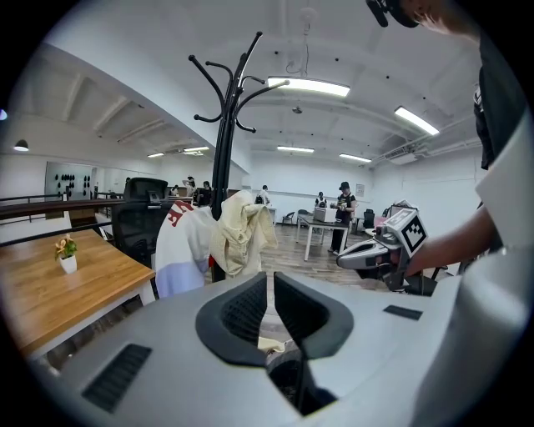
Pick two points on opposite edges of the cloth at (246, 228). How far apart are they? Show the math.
Real span ≈ 21.0 cm
Endpoints: (222, 267), (262, 205)
Apparent span = √((262 - 222)² + (267 - 205)²) = 74 px
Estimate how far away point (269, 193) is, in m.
5.361
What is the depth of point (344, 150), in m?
4.028
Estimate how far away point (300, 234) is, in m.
4.136
